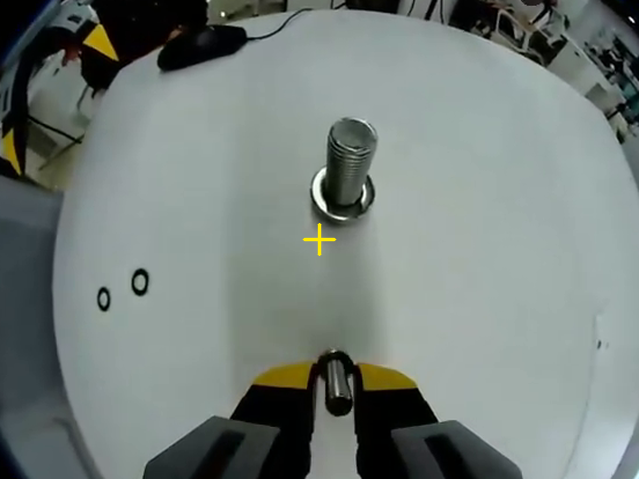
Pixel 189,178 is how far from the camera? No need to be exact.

Approx. 156 millimetres

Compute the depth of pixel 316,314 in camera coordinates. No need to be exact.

Approx. 133 millimetres

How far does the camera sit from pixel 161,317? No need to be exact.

Approx. 131 millimetres

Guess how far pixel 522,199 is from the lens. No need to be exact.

Approx. 155 millimetres

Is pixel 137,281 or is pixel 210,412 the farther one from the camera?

Pixel 137,281

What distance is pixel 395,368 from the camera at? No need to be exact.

Approx. 125 millimetres

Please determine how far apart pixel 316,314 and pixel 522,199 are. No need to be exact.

Approx. 193 millimetres

